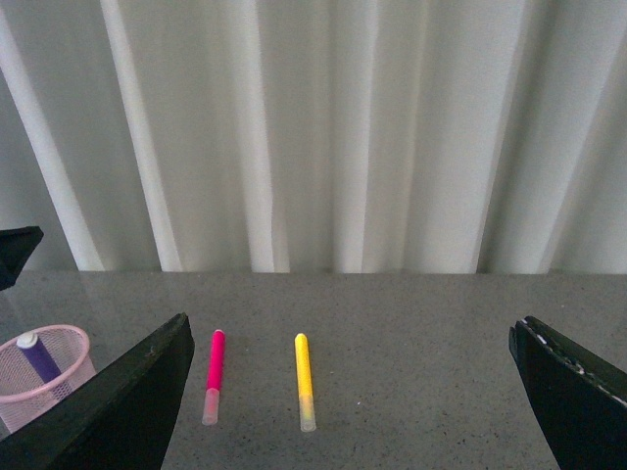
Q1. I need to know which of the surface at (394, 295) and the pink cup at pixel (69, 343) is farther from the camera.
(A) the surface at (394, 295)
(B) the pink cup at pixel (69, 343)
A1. (A)

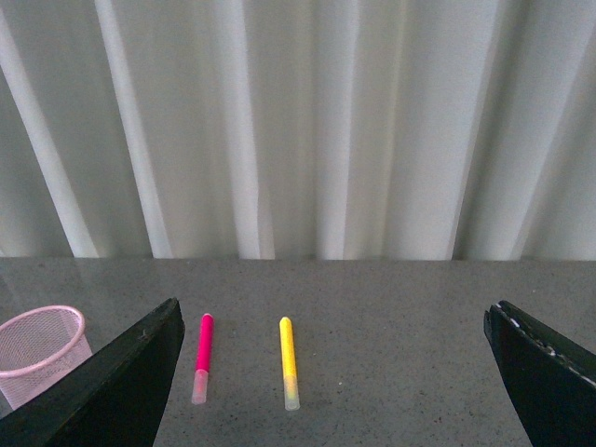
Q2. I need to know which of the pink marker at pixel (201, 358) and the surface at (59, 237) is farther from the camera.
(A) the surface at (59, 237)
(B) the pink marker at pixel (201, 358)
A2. (A)

